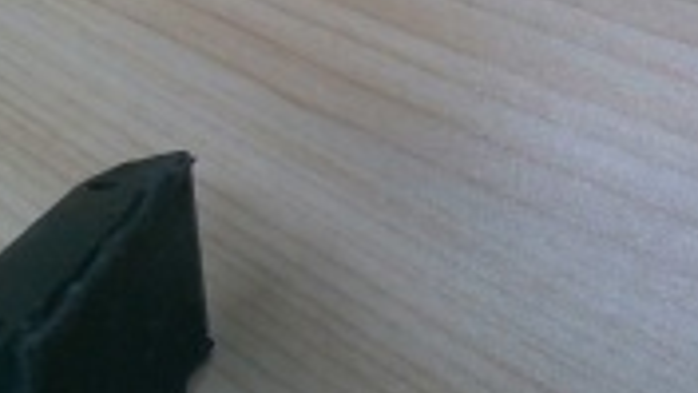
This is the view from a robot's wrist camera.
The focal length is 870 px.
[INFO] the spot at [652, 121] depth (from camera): 110 millimeters
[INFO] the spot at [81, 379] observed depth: 66 millimeters
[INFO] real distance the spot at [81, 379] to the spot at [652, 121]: 77 millimeters
